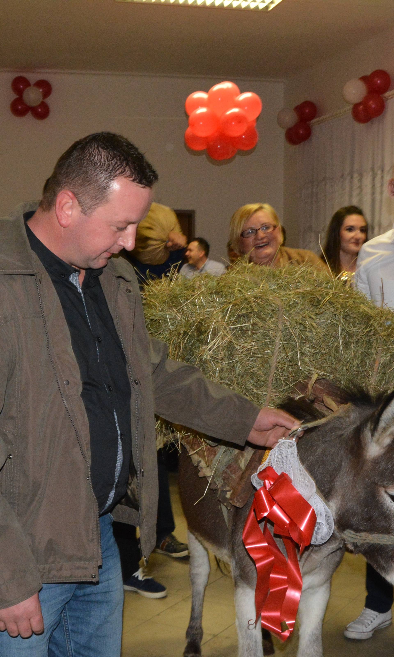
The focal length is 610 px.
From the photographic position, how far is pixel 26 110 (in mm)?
9070

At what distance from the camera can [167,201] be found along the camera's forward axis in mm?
9859

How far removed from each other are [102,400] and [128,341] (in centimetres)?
21

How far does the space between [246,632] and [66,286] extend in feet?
4.39

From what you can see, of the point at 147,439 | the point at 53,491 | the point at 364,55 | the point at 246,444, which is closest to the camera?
the point at 53,491

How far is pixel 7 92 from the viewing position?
9.22 m

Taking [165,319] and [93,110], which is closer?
[165,319]

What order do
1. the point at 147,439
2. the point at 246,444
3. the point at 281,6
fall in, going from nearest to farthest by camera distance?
the point at 147,439, the point at 246,444, the point at 281,6

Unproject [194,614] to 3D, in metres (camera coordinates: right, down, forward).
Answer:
(-0.01, 1.37, 2.91)

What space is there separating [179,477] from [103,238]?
1.62m

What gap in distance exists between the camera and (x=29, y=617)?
4.45 ft

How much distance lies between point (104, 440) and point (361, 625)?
7.13ft

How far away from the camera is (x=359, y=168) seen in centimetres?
834

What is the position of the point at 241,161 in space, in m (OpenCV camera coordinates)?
(0.73, -2.78, 10.12)

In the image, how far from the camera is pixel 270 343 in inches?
81.7

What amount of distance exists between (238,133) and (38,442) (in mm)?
6357

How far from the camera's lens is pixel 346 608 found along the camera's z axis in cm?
338

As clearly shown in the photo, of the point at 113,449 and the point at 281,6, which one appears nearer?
the point at 113,449

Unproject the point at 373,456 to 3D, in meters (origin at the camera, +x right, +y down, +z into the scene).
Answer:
(0.48, 0.35, 1.67)

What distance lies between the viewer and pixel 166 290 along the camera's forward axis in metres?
2.51

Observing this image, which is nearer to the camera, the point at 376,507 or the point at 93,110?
the point at 376,507

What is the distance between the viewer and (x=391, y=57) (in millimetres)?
7613

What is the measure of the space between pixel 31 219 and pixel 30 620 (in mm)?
977
